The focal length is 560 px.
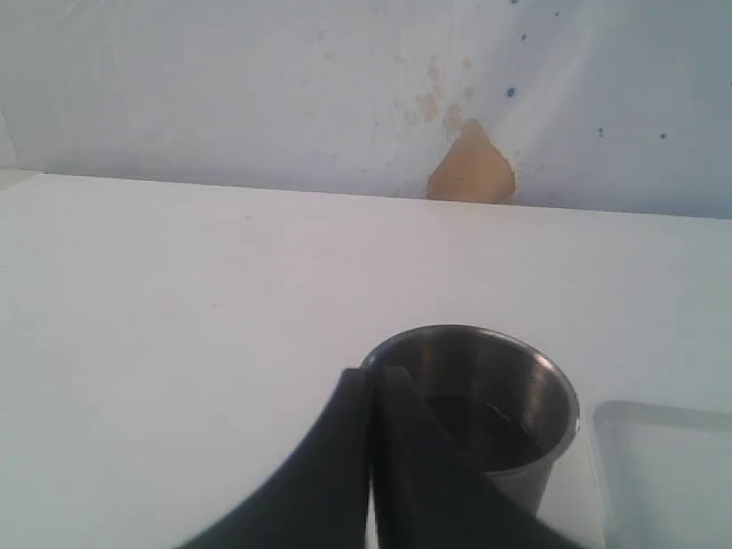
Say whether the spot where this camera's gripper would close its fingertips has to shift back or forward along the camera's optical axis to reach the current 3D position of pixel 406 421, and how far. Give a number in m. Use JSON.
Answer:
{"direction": "back", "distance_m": 0.028}

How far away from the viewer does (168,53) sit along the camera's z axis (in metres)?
0.728

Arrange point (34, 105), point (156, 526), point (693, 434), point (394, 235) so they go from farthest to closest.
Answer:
point (34, 105) → point (394, 235) → point (693, 434) → point (156, 526)

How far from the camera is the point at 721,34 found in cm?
63.2

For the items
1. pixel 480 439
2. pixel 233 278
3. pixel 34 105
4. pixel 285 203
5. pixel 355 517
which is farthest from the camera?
pixel 34 105

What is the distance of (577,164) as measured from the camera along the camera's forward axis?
2.370 feet

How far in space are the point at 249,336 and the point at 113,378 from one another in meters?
0.102

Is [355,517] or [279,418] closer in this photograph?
[355,517]

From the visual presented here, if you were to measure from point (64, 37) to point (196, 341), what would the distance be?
20.32 inches

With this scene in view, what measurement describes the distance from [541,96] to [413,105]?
0.157 m

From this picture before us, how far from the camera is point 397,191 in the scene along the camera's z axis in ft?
2.544

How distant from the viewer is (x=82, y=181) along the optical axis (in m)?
0.782

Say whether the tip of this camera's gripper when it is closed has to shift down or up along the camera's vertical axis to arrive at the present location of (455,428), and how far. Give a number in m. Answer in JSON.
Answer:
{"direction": "down", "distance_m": 0.055}

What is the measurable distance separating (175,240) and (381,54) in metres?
0.337

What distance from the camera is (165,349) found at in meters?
0.440

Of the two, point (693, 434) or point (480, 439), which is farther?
point (693, 434)

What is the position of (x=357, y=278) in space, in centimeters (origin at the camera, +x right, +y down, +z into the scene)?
(-0.7, 2.8, 54.8)

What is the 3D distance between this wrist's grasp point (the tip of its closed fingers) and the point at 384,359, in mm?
131

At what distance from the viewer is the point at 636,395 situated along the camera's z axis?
40.5cm

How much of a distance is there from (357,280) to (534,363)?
307mm

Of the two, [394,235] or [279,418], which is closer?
[279,418]

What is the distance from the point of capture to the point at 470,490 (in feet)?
0.238

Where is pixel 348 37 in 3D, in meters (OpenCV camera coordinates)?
(-0.020, -0.262, 0.698)

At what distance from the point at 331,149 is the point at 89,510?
0.542 metres

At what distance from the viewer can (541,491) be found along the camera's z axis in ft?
0.722

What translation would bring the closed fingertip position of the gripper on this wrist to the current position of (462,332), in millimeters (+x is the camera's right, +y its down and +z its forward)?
(44, 7, 142)

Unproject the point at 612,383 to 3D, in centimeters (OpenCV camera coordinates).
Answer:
(18.1, 9.8, 41.5)
